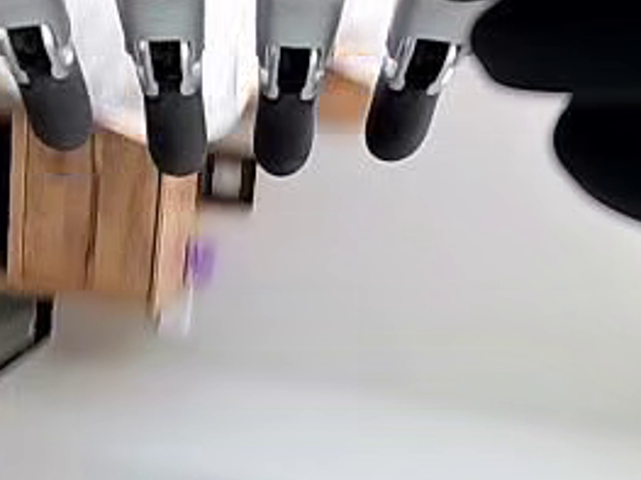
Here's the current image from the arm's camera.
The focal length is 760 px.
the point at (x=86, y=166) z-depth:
1.28 m
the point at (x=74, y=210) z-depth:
1.29 m
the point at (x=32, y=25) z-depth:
0.13 m
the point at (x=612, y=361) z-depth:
1.56 m
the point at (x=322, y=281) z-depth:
1.57 m
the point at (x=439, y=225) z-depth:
1.54 m
